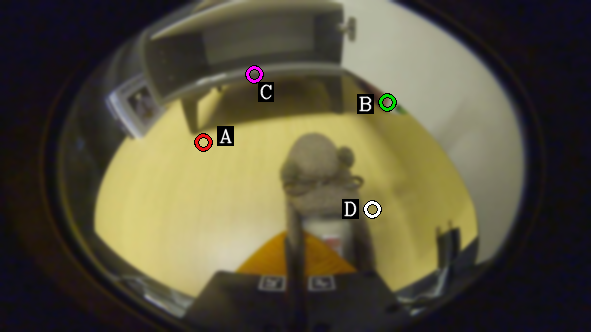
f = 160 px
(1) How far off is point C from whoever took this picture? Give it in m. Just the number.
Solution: 0.206
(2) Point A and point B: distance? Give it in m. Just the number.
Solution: 0.464
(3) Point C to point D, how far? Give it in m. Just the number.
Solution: 0.304
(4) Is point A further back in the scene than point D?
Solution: yes
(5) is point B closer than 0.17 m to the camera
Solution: no
